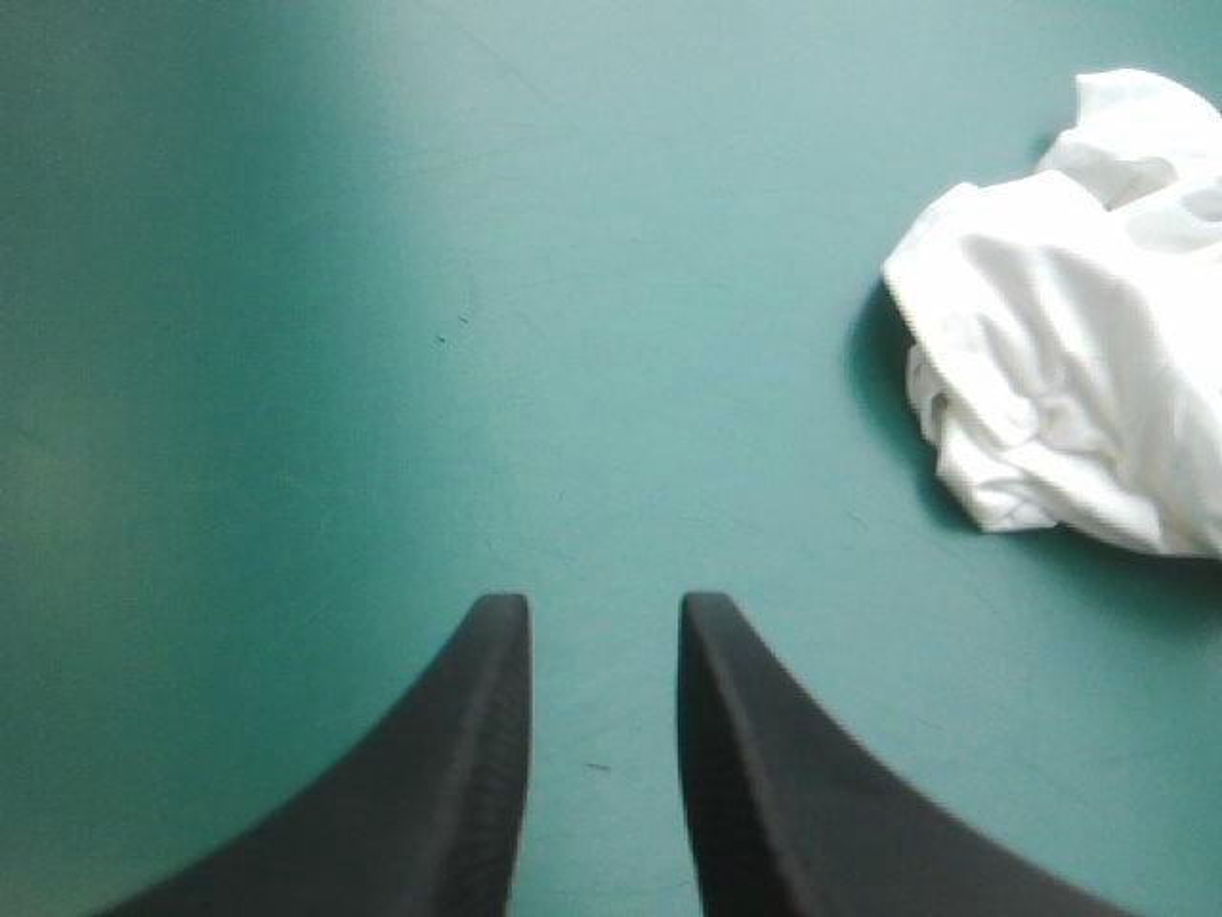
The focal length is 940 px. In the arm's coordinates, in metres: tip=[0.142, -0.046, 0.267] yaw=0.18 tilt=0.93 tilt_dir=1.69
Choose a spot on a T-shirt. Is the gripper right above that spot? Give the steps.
T-shirt: at (1079, 325)
Going straight down, the gripper lands at: (567, 868)
Gap right in the picture ≈ 0.189 m
Gap up in the picture ≈ 0.175 m
Picture right, in the arm's axes = (cos(yaw), sin(yaw)) = (cos(0.18), sin(0.18)) = (0.984, 0.179)
Picture up, in the arm's axes = (-sin(yaw), cos(yaw)) = (-0.179, 0.984)
Move = gap right × picture right + gap up × picture up = 0.189 × (0.984, 0.179) + 0.175 × (-0.179, 0.984) = (0.155, 0.206) m
Target = tip + move = (0.142, -0.046) + (0.155, 0.206) = (0.297, 0.160) m
Distance to move = √(0.155² + 0.206²) = 0.258 m
Lined up (within 0.02 m)? 0.258 ≥ 0.02, so no
